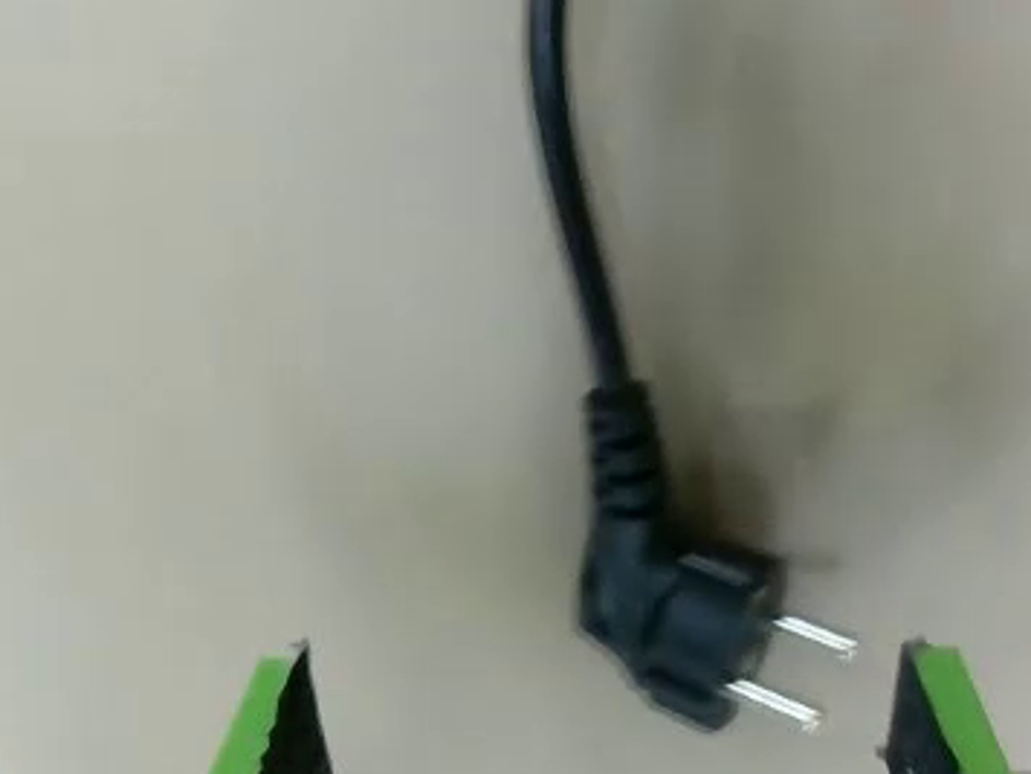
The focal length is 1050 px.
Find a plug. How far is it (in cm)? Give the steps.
Pixel: (679, 604)
Edge pixels: (602, 643), (725, 542)
Size in pixels = sqrt((725 - 602)^2 + (643 - 542)^2) = 159 px
Physical size: about 3.1 cm
Depth = focal length * physical size / size in pixels = 1050 * 3.1 / 159 = 20.5 cm
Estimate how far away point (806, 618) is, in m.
0.22
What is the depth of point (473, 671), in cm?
23.1
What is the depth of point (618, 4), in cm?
18.4
